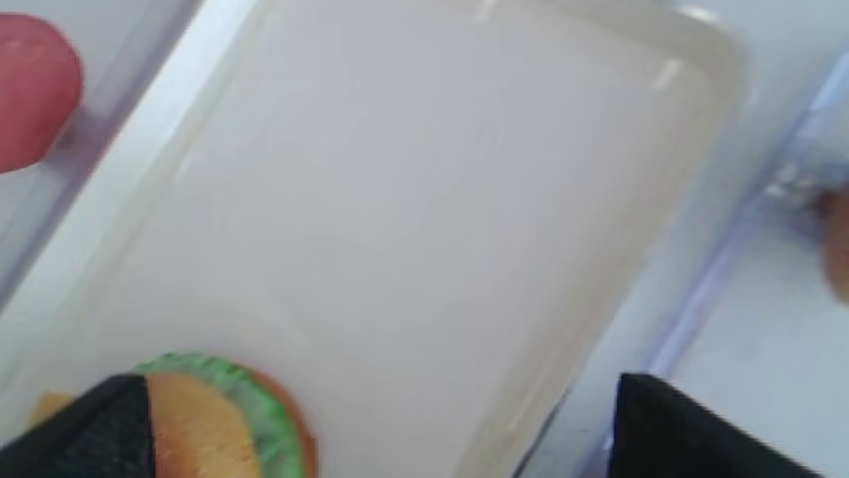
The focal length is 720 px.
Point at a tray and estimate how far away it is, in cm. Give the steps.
Pixel: (389, 186)
Endpoints: (121, 134), (559, 398)
Apparent size = sqrt((559 - 121)**2 + (398 - 134)**2) = 511 px
True size ~ 24.5 cm
Depth = focal length * true size / apparent size = 720 * 24.5 / 511 = 34.5 cm
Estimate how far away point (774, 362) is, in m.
0.291
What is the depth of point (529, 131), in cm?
33.1
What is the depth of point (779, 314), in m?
0.294
